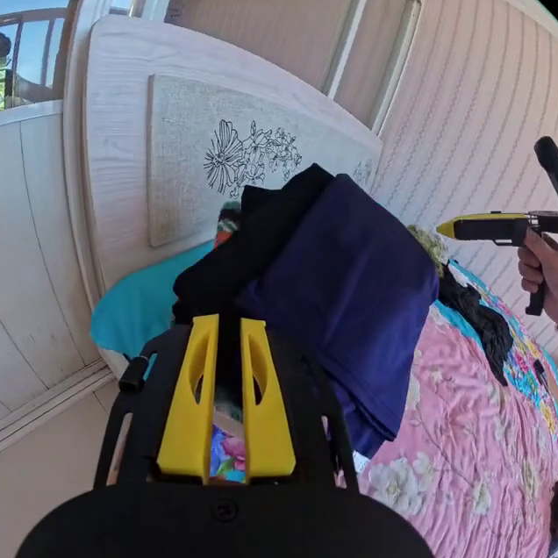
Query: Kindly provide the distance between pixel <87, 446> and pixel <342, 164>. Use meters. Digits only.
Result: 1.824
Query: Taking pixel <372, 491> as the closer one, how much farther is pixel <435, 420>? Use meters. Digits only.
Result: 0.165
Query: Work out how far pixel <275, 523> is from the camera's viewpoint. Use meters. Digits only.
Result: 0.037
